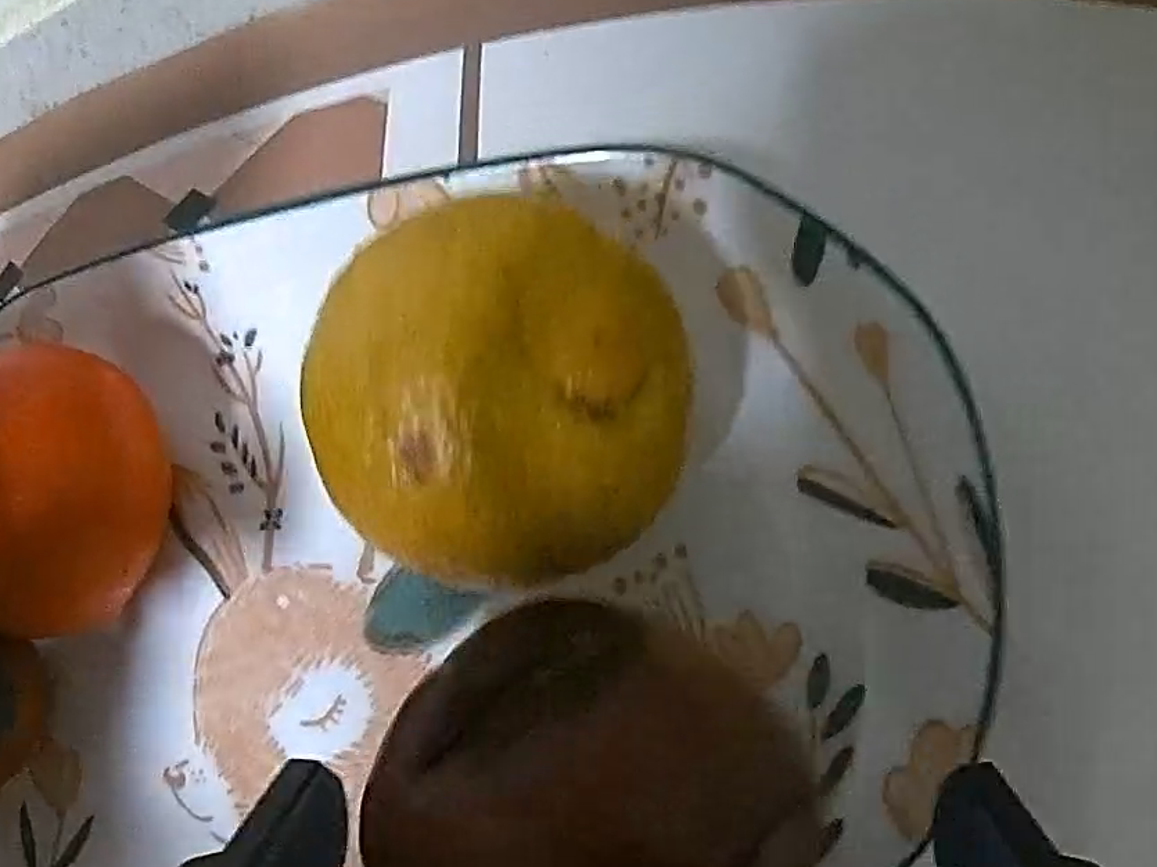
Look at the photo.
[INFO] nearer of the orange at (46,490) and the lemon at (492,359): The lemon.
